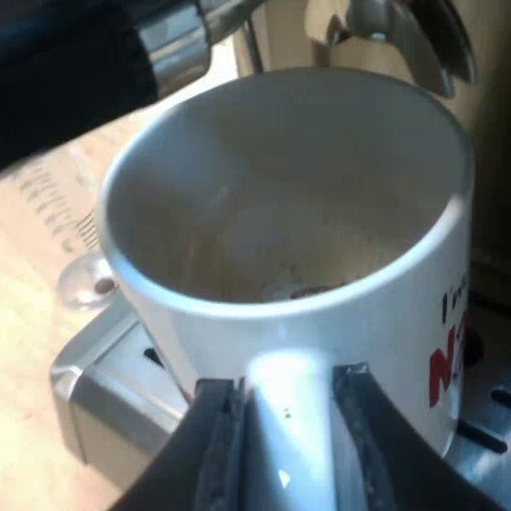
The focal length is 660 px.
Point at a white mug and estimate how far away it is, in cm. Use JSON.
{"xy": [283, 221], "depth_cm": 19.1}
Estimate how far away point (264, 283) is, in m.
0.194
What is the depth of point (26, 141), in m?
0.110
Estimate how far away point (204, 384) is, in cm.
10.8
